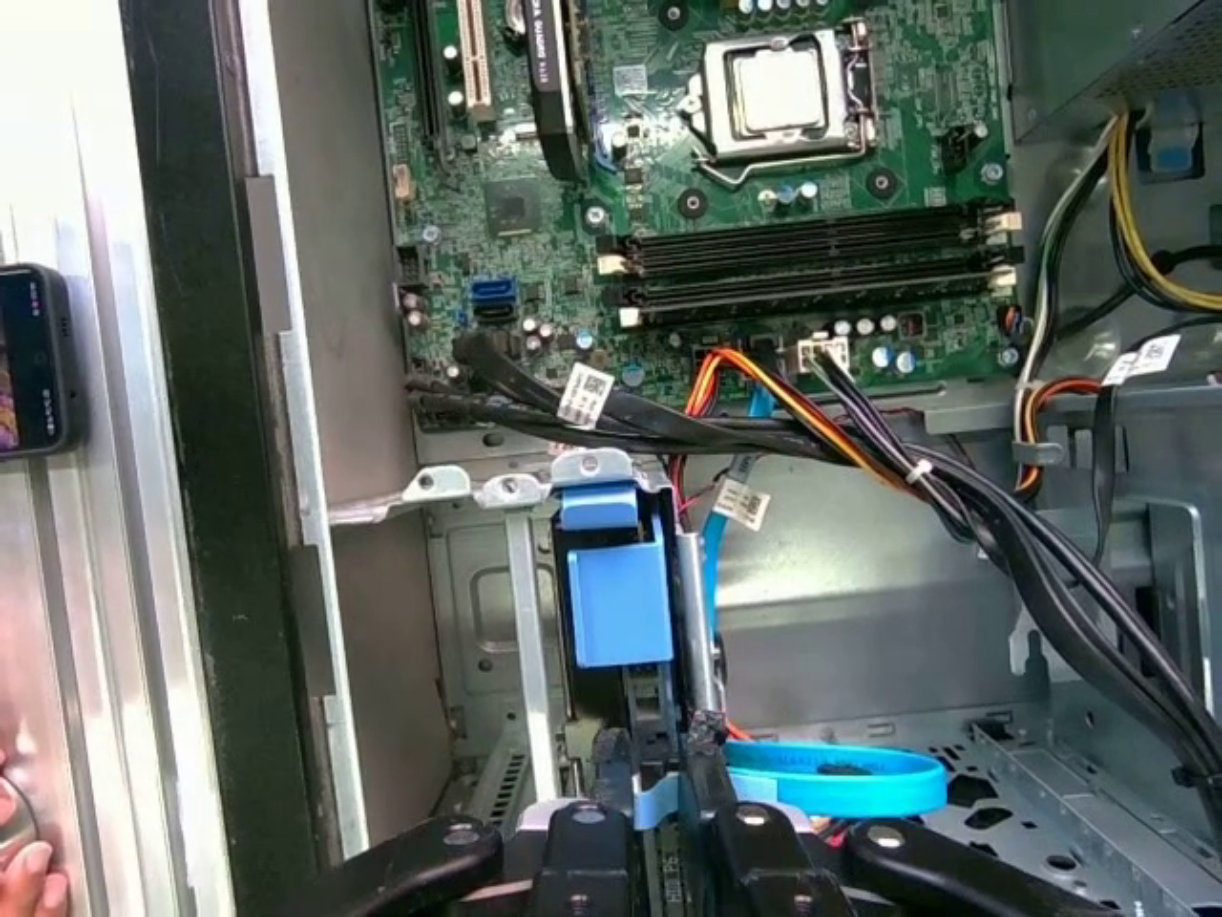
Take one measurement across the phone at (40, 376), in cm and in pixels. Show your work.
True span ≈ 7.8 cm
Edge pixels: (40, 268), (40, 453)
Span in pixels = 453 - 268 = 185 px
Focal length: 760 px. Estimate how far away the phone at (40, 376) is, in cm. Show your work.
Distance = focal length * true span / span in pixels = 760 * 7.8 / 185 = 32.0 cm
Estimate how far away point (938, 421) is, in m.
0.311
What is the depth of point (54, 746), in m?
0.336
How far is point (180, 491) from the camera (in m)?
0.149
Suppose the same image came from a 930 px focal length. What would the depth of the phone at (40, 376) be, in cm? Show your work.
Distance = focal length * true span / span in pixels = 930 * 7.8 / 185 = 39.2 cm
